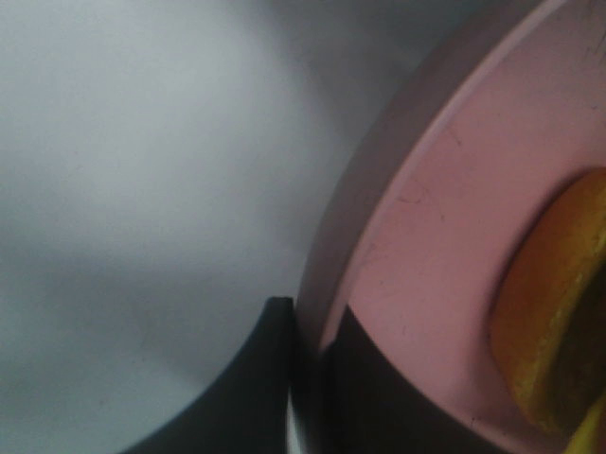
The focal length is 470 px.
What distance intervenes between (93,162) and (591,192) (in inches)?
6.84

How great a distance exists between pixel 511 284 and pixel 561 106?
0.055 metres

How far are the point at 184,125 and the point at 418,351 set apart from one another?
0.131 metres

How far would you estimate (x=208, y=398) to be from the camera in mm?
74

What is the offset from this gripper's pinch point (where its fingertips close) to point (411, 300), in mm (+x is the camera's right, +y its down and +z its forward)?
(30, -6, 10)

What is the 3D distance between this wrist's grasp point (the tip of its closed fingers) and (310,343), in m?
0.025

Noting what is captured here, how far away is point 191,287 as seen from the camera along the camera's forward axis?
8.91 inches

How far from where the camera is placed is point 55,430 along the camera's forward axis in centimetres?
21.2

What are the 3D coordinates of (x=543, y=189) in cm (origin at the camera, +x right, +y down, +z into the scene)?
(7.1, -0.6, 14.0)

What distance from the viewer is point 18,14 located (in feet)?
0.533

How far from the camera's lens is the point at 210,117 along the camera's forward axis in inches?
8.16

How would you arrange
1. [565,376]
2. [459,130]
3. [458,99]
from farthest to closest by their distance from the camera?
[565,376] → [459,130] → [458,99]

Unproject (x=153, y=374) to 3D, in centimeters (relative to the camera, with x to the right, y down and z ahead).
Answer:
(-7.2, 8.0, 23.0)

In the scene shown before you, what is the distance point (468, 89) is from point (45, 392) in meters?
0.209

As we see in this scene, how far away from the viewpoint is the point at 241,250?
9.25 inches

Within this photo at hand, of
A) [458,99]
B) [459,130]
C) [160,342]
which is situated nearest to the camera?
[458,99]

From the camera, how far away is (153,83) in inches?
7.52

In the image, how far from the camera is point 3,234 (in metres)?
0.177

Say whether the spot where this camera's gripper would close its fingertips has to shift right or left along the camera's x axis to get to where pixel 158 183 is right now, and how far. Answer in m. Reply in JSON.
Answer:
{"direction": "left", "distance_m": 0.062}

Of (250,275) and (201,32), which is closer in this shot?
(201,32)

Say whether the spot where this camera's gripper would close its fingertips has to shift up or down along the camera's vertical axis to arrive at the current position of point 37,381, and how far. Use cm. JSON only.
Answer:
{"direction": "down", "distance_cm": 4.1}

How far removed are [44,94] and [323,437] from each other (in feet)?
0.499

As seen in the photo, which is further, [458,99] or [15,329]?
[15,329]

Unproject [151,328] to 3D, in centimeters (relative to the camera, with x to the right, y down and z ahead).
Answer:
(-7.1, 5.6, 22.1)

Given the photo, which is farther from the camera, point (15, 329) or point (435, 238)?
point (15, 329)

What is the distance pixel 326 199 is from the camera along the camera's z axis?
0.834 feet

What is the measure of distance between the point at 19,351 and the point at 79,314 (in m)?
0.025
